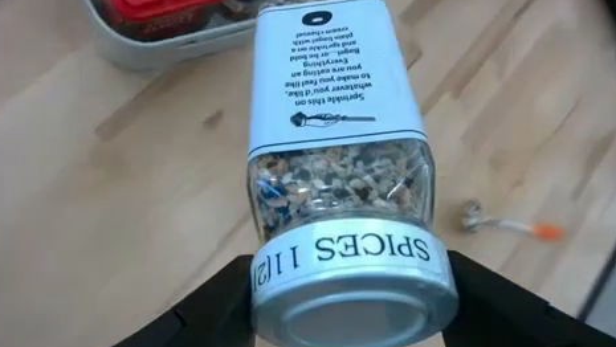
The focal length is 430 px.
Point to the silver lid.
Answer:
[273,290]

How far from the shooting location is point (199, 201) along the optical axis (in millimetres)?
313

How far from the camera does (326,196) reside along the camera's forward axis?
88 millimetres

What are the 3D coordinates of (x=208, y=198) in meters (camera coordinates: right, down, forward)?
(-0.074, 0.018, 0.316)

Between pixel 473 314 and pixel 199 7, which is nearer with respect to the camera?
pixel 473 314

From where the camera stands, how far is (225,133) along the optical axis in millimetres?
325

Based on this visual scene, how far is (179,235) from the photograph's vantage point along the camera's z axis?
0.305m

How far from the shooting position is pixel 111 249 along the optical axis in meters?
0.285

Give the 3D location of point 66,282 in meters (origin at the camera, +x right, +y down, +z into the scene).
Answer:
(-0.157, 0.071, 0.272)

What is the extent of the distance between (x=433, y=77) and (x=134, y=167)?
0.936ft

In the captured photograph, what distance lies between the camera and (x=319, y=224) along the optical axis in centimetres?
8.1

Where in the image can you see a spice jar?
[333,99]

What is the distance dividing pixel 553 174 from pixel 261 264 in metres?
0.502

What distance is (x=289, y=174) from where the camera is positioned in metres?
0.092

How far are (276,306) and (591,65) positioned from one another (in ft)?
1.965

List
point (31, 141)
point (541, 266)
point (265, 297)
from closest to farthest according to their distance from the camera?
point (265, 297), point (31, 141), point (541, 266)

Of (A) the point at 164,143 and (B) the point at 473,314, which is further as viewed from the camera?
(A) the point at 164,143

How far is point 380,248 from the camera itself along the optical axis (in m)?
0.078
